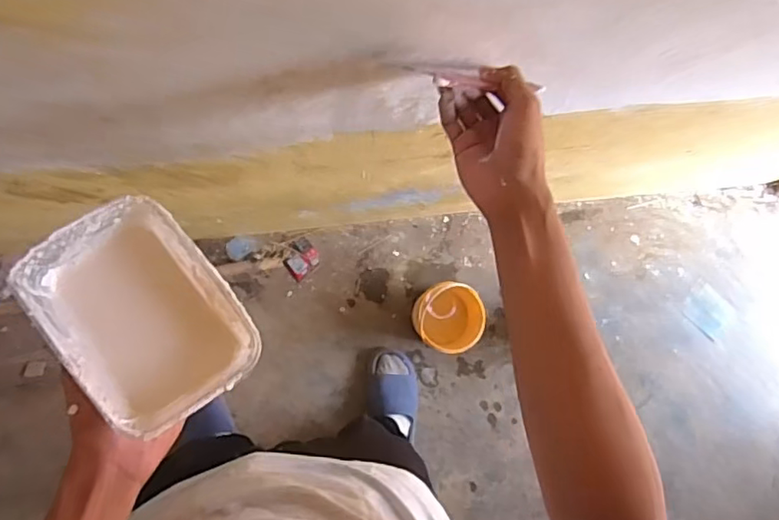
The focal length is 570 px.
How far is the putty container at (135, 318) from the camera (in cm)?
45.5
